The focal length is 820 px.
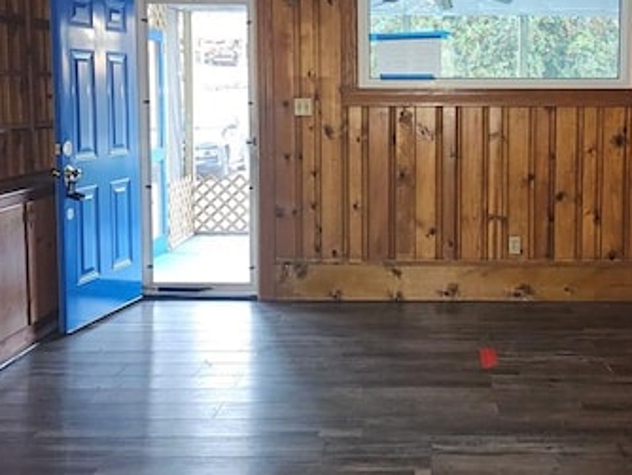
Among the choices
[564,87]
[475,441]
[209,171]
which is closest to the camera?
[475,441]

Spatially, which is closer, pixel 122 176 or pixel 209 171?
pixel 122 176

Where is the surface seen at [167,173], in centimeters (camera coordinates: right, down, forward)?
(-131, -59, 758)

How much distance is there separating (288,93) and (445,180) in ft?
3.94

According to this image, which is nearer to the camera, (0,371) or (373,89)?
(0,371)

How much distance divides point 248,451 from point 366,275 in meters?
2.40

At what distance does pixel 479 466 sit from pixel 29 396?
7.05 feet

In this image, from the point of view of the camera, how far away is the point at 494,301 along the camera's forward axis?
547 centimetres

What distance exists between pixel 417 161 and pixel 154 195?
199 centimetres

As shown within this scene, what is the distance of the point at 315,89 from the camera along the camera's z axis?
5451 mm

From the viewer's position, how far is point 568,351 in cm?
437

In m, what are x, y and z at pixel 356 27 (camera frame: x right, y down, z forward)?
(0.27, -1.39, 5.34)

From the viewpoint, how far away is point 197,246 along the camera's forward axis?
7.68m

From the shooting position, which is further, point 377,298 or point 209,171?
point 209,171

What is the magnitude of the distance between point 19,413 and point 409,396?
1.71 meters

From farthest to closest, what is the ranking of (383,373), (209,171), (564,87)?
(209,171) → (564,87) → (383,373)

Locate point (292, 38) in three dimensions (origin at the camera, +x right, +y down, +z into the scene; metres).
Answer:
(-0.16, -1.32, 5.40)

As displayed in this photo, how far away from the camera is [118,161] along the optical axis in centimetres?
538

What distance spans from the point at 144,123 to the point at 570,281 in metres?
3.10

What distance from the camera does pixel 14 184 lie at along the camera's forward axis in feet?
15.7

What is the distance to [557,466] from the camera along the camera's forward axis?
3.07 meters

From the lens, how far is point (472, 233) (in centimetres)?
549

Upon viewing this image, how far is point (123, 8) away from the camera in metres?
5.30
